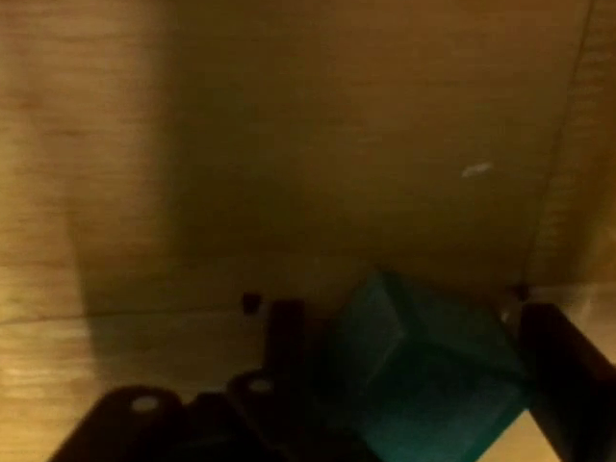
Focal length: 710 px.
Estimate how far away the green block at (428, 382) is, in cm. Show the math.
Actual size ≈ 4.3 cm
Endpoints: (343, 309), (496, 440)
Size in pixels = √((496 − 343)² + (440 − 309)²) = 201 px
Distance = focal length × actual size ÷ size in pixels = 710 × 4.3 ÷ 201 = 15.2 cm
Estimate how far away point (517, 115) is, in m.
0.141
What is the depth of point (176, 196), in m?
0.141
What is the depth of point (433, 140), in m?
0.141
